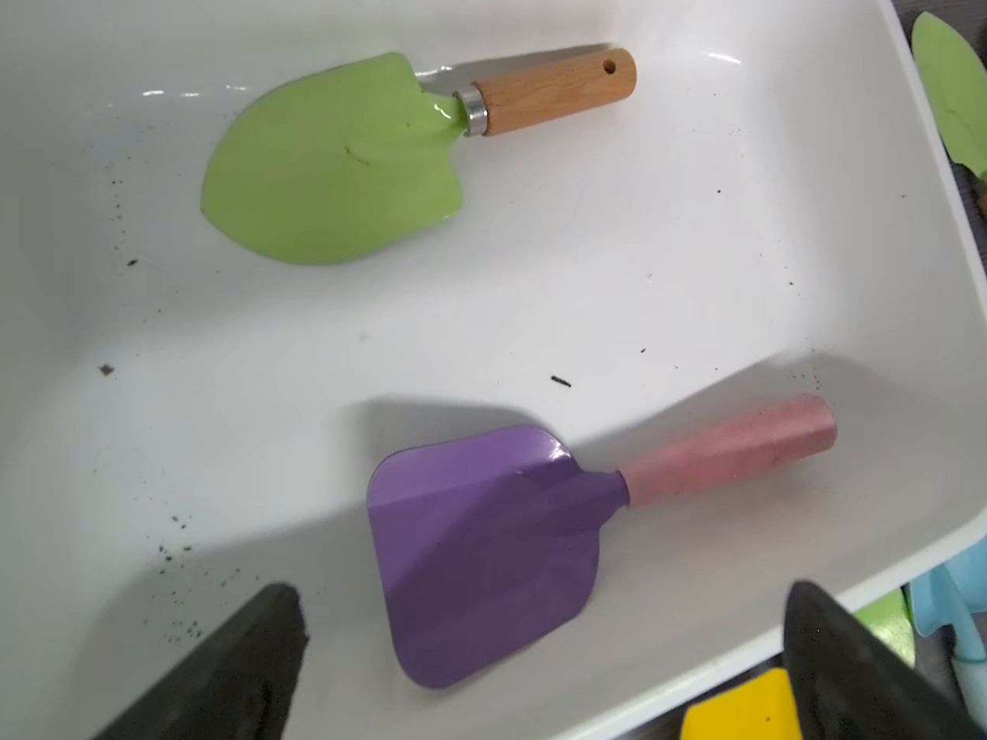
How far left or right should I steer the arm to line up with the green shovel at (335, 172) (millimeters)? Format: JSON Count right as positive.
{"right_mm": -74}
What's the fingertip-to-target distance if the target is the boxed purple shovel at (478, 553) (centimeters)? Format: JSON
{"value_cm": 10.4}
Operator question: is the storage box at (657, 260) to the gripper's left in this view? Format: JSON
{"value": false}
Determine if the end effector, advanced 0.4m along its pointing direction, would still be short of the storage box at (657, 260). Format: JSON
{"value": false}
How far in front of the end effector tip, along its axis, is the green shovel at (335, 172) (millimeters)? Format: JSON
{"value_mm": 139}
